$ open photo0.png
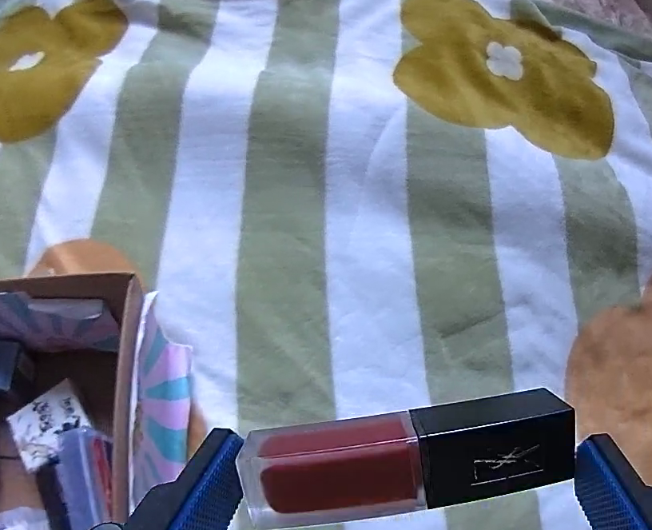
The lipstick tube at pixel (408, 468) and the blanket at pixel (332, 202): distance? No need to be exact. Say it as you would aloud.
thirty-three centimetres
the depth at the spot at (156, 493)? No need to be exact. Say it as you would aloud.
nine centimetres
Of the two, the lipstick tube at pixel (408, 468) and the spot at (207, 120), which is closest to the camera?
the lipstick tube at pixel (408, 468)
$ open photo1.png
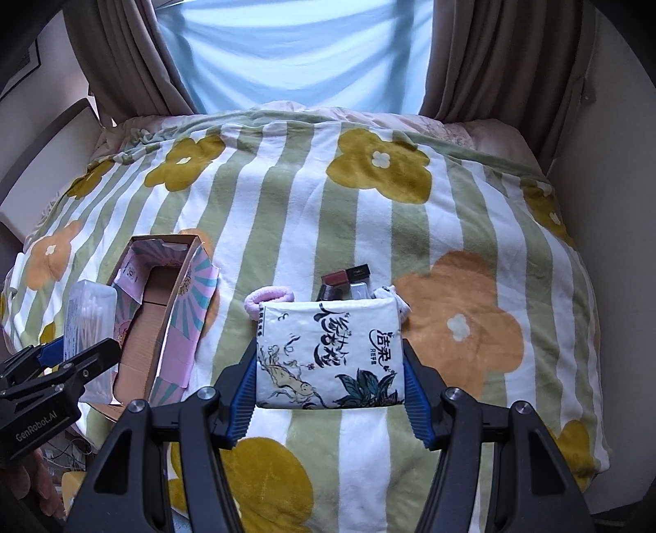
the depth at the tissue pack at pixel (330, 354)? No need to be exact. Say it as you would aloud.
ten centimetres
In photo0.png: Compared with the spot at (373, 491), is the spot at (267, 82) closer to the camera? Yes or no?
no
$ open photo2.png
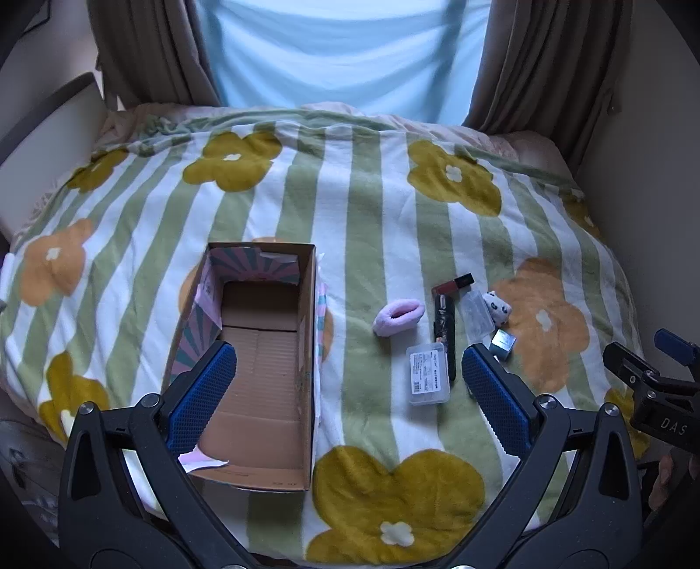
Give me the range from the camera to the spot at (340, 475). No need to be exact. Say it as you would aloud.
twenty-seven centimetres
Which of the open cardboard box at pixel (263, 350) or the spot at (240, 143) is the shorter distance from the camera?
the open cardboard box at pixel (263, 350)
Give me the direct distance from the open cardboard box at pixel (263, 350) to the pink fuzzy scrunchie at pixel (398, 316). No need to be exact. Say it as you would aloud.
twenty-one centimetres
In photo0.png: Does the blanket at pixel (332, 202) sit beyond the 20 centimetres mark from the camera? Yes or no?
yes
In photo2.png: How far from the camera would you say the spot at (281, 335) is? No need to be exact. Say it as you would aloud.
thirty-nine centimetres
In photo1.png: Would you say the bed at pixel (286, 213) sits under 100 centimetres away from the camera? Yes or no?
yes
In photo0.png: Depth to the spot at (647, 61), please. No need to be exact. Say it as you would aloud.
fifty-five centimetres
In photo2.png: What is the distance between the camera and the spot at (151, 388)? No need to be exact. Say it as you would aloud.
thirty centimetres
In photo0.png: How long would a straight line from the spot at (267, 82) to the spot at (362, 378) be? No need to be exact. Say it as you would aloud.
twenty-eight centimetres
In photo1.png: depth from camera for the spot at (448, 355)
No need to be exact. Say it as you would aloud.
thirty-five centimetres
